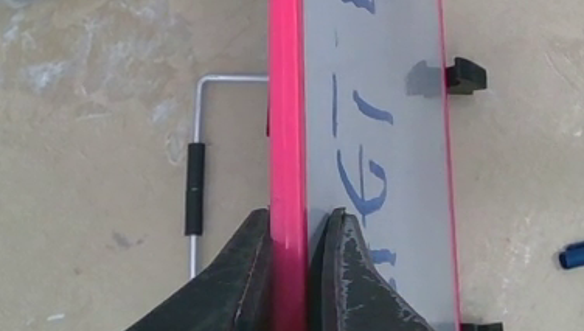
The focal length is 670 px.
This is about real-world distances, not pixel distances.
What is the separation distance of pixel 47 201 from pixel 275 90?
297mm

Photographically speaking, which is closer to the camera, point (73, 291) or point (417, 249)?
point (417, 249)

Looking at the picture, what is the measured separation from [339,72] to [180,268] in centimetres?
25.8

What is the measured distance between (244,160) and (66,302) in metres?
0.125

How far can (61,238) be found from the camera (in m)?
0.388

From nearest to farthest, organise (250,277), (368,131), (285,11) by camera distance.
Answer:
(250,277), (285,11), (368,131)

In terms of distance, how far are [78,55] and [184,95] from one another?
66 millimetres

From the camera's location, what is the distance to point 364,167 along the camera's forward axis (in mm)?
178

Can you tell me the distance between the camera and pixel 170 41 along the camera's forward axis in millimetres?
403

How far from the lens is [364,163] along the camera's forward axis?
178 mm

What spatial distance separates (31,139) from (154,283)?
109 millimetres

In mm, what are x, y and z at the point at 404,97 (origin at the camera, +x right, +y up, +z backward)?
(42, 25, -242)

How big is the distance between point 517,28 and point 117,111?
256 millimetres

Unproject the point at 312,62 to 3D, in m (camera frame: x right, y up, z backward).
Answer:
(0.004, 0.021, -0.136)

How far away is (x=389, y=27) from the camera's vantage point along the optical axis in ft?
0.722

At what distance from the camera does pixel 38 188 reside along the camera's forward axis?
15.37 inches

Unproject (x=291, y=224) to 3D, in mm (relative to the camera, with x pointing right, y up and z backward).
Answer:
(0, -11, -123)

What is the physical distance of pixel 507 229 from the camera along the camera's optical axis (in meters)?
0.404

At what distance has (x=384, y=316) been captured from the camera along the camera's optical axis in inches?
3.56

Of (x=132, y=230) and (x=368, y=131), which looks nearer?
(x=368, y=131)

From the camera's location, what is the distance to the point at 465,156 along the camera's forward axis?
408 mm

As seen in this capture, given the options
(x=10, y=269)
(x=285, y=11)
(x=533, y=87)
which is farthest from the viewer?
(x=533, y=87)

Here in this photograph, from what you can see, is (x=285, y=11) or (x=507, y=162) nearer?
(x=285, y=11)
